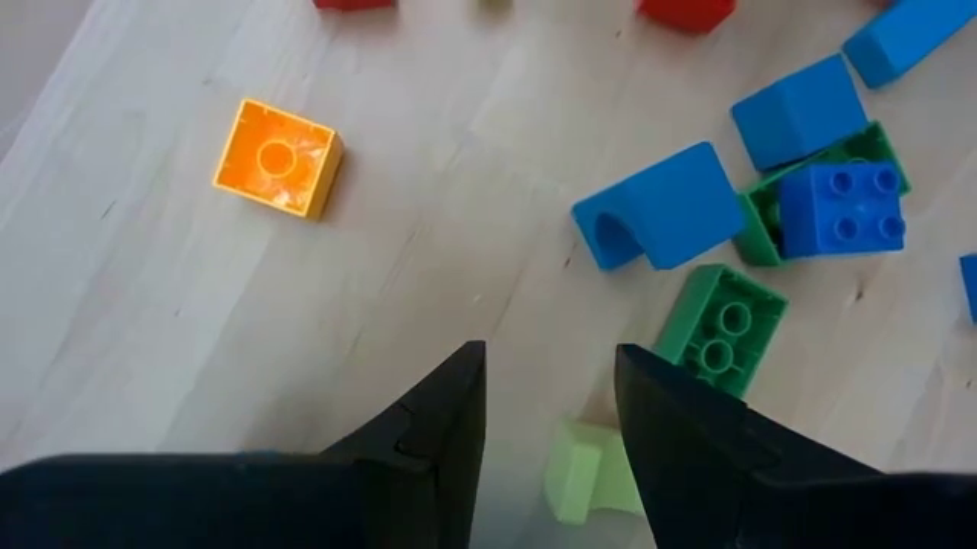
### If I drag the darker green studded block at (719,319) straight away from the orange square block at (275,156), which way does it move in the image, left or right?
right

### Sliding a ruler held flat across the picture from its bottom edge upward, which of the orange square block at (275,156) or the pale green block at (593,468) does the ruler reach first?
the pale green block

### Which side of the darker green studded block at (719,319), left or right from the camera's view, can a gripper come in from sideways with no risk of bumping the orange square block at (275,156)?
right

